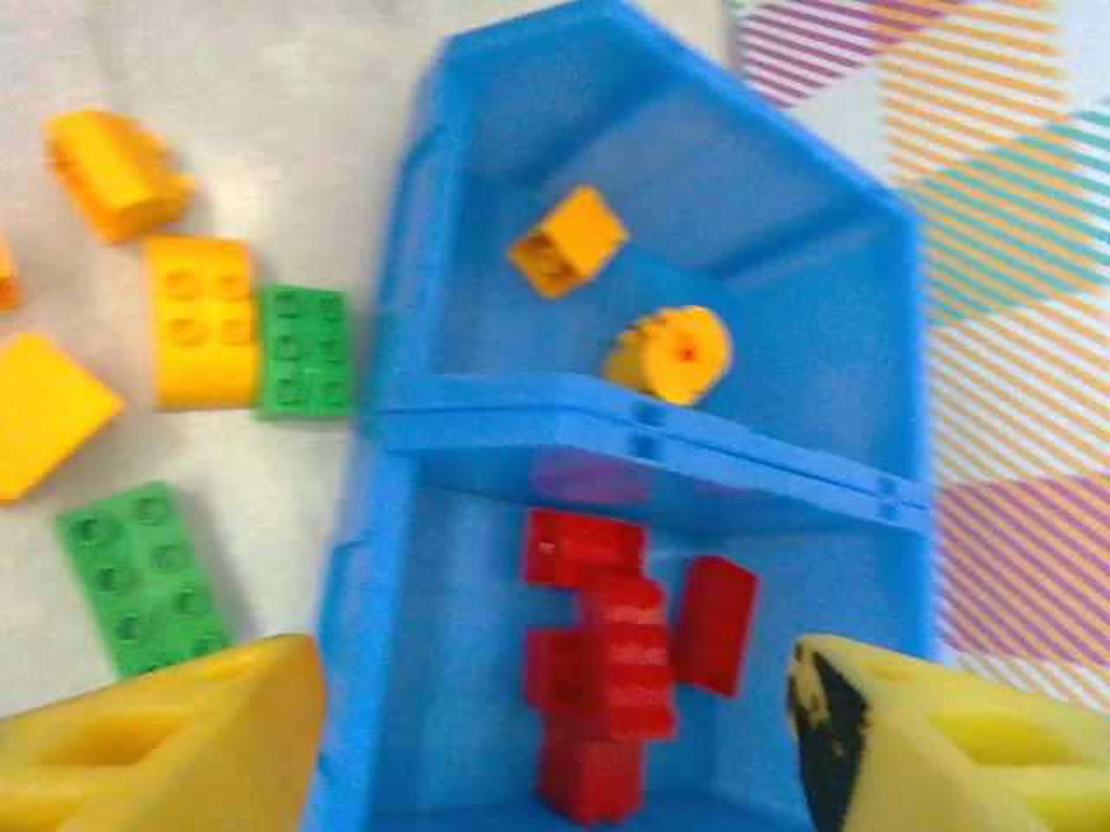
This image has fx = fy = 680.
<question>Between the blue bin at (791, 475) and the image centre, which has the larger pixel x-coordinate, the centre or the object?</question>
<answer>the object</answer>
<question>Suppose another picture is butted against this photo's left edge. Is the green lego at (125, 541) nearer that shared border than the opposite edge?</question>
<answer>yes</answer>
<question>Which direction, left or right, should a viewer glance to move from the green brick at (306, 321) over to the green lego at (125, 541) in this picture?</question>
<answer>left</answer>
